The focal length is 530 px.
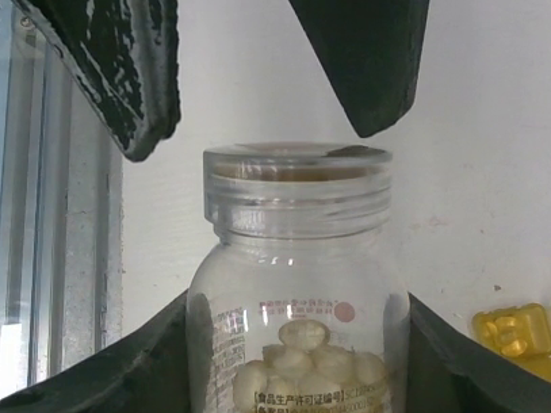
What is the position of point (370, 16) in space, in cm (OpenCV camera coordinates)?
(2.3, -4.6, 12.9)

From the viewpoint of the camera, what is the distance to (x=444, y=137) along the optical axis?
33.4 centimetres

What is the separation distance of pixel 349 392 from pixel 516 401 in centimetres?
3.5

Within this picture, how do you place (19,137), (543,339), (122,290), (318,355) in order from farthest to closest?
(19,137), (122,290), (543,339), (318,355)

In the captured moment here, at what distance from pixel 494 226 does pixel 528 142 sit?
60 mm

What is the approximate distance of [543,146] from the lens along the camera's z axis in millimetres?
322

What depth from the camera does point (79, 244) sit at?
35.5 centimetres

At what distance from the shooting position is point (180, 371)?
0.111m

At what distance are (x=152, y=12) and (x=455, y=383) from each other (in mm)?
74

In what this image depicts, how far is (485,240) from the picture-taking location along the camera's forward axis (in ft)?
1.017

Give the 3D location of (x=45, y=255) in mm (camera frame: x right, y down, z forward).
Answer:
(-153, 33, 357)

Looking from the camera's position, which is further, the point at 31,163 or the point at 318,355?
the point at 31,163

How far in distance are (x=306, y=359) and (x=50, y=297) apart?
0.294 meters

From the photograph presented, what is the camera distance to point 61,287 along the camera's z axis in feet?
1.142

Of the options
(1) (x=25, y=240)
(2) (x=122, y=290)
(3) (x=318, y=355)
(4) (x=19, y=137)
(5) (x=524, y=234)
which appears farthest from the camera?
(4) (x=19, y=137)

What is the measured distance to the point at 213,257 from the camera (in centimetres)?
11.0

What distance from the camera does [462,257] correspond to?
0.309 meters

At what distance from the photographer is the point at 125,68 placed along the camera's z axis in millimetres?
84

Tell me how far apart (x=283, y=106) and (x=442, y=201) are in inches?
4.80

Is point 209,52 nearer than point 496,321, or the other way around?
point 496,321

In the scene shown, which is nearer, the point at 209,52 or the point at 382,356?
the point at 382,356

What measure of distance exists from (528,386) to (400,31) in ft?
0.276

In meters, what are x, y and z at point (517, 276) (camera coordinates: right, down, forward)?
(0.143, 0.041, 0.300)
